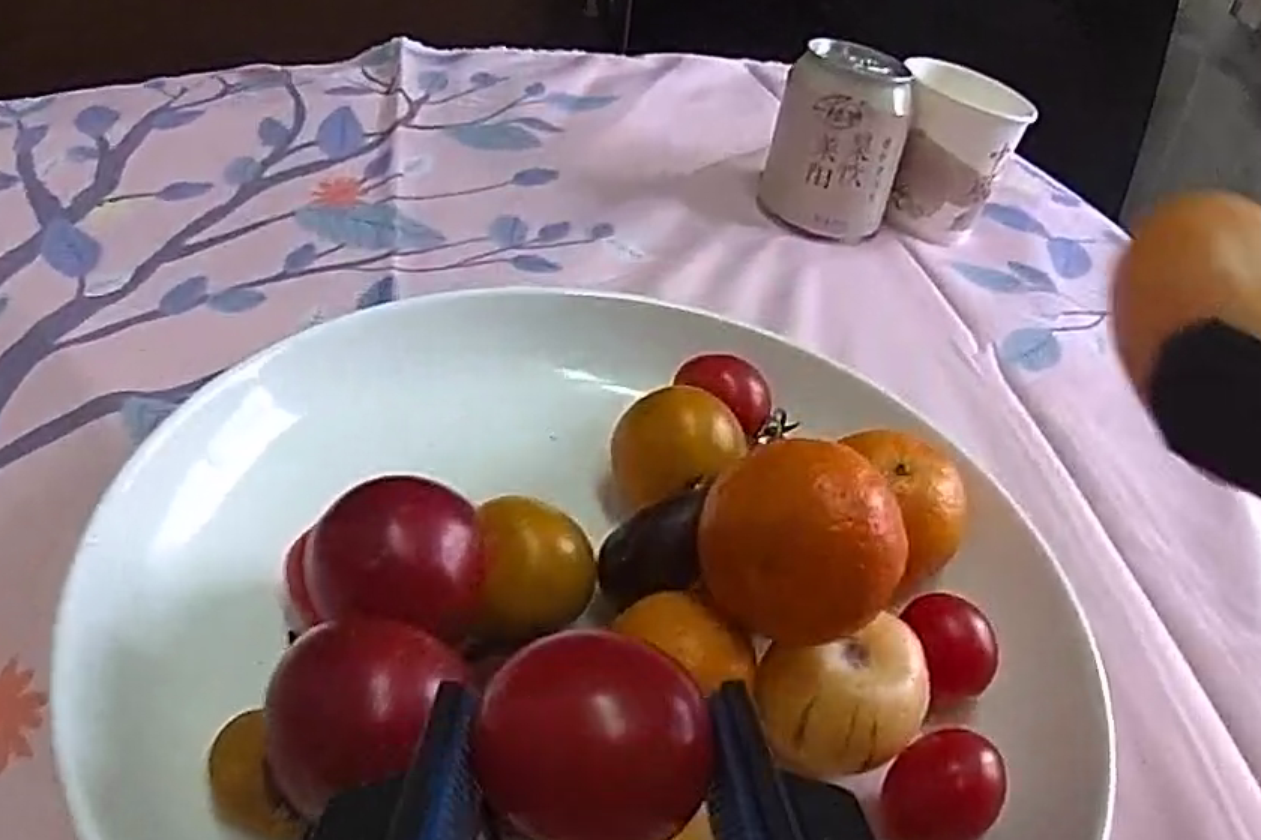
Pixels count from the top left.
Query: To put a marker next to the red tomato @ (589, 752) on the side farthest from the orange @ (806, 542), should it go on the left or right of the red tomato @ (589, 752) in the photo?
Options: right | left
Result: left
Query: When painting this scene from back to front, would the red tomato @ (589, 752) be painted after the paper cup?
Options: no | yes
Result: yes
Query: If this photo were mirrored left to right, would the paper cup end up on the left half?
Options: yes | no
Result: yes
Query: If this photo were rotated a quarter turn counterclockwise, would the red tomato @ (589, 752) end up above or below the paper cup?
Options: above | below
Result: below
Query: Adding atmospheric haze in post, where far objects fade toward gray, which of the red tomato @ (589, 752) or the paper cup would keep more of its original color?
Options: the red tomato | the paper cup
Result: the red tomato
